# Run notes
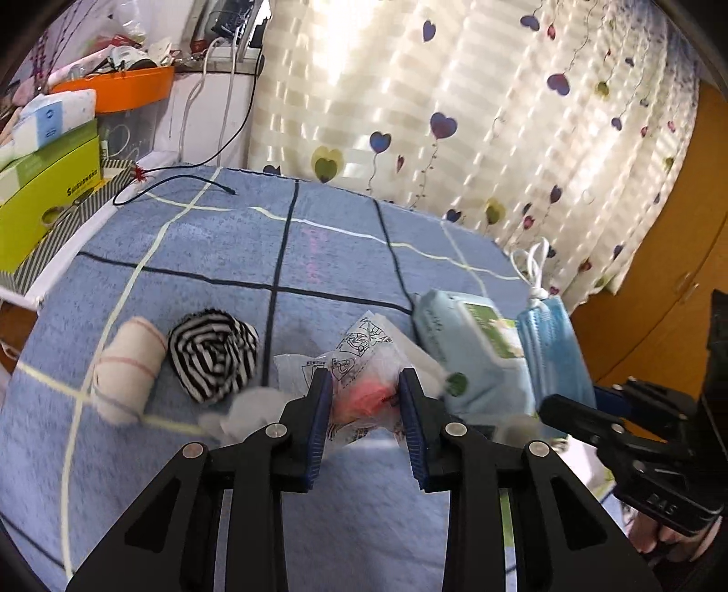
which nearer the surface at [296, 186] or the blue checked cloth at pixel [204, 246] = blue checked cloth at pixel [204, 246]
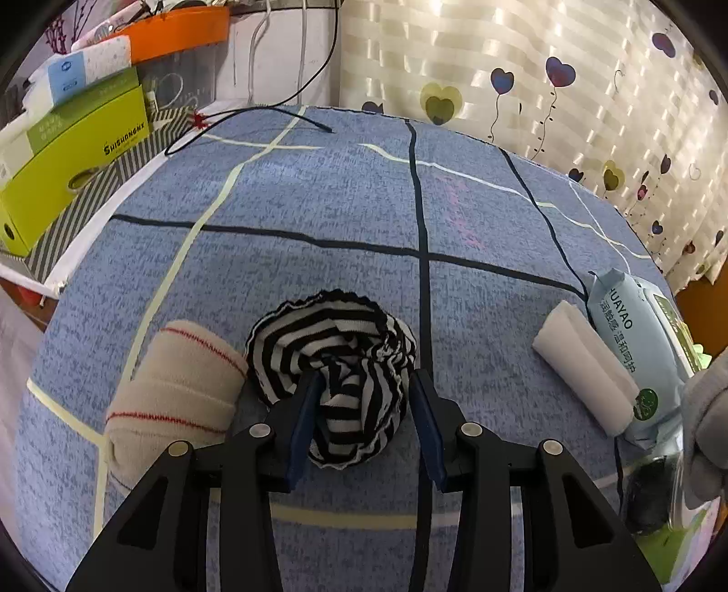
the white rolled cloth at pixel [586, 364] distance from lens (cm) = 13.6
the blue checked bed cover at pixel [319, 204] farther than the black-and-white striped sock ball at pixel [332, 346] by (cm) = 8.0
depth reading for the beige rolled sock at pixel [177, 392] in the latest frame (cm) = 8.0
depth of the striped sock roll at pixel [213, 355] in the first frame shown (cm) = 19.3
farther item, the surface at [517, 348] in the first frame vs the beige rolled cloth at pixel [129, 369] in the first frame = surface at [517, 348] in the first frame
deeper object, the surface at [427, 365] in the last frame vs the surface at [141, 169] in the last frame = surface at [141, 169] in the last frame
